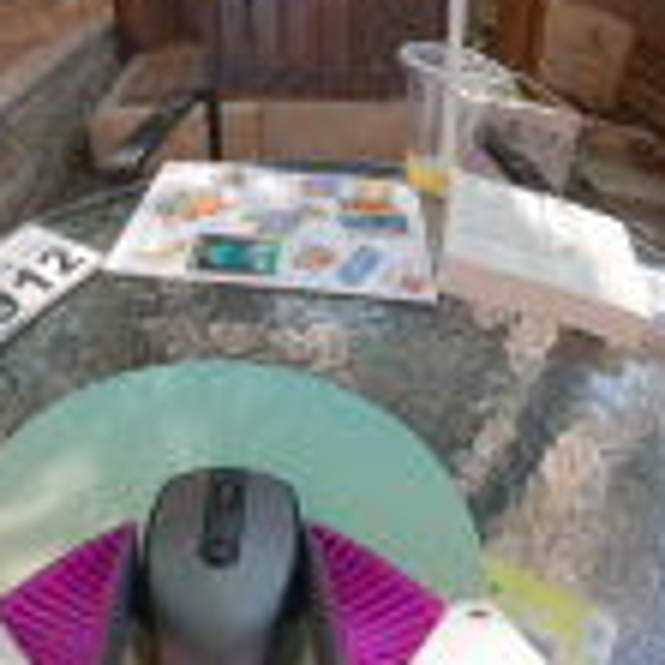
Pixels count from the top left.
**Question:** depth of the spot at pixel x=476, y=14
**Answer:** About 108.5 in.

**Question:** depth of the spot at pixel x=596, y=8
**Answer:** About 104.8 in.

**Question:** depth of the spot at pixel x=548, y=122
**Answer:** About 56.7 in.

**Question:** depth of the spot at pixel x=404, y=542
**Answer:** About 8.1 in.

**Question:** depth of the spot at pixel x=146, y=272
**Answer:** About 12.4 in.

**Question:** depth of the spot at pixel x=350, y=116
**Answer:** About 75.1 in.

